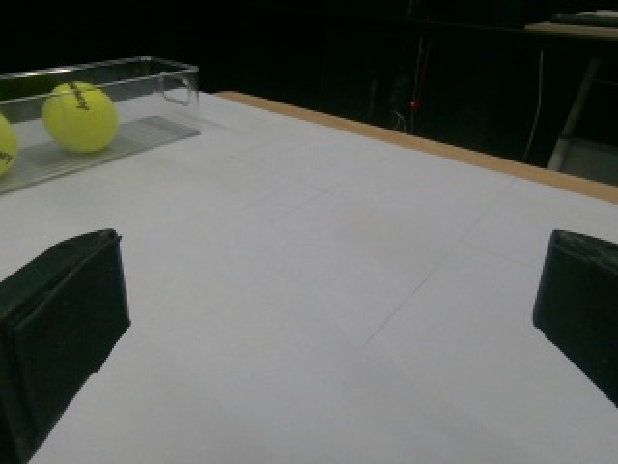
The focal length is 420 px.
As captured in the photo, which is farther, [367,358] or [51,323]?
[367,358]

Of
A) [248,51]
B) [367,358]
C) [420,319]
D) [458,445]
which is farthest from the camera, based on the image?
[248,51]

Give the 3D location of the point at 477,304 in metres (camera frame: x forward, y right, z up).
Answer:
(0.247, 0.098, -0.042)

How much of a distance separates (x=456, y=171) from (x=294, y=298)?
25.1 cm

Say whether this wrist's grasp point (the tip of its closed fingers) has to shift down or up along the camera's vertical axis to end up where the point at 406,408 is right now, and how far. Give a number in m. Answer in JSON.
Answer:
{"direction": "down", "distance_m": 0.071}

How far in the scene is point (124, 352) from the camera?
202mm

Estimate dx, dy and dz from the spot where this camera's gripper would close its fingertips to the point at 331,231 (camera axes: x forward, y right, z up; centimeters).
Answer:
(19.7, 1.1, 0.7)

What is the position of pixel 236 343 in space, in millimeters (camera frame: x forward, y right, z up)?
(211, -37, -56)

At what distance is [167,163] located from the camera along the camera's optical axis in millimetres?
404

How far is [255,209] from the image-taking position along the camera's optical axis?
0.33 meters

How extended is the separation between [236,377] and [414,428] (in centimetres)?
8.0

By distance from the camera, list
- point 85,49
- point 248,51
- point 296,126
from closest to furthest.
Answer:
1. point 296,126
2. point 85,49
3. point 248,51

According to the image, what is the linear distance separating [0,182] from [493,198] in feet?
1.35

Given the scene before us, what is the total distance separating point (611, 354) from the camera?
74 millimetres

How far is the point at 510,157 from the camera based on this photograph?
1.54 meters

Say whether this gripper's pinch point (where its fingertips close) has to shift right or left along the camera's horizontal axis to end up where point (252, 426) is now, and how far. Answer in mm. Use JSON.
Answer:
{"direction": "left", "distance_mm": 29}

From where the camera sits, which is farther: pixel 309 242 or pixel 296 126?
pixel 296 126

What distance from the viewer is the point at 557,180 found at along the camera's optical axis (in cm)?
43.1

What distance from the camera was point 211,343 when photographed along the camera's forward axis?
0.21 meters

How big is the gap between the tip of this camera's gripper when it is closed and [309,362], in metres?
0.11

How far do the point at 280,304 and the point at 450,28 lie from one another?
3.753ft

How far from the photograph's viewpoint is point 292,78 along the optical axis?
58.63 inches

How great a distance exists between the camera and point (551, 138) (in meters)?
1.47

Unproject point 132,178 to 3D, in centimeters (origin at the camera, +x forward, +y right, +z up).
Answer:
(37.2, -15.9, 4.8)

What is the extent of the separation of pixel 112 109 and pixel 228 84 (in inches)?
46.60

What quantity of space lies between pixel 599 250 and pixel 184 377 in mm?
171

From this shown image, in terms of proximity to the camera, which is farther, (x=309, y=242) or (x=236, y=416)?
(x=309, y=242)
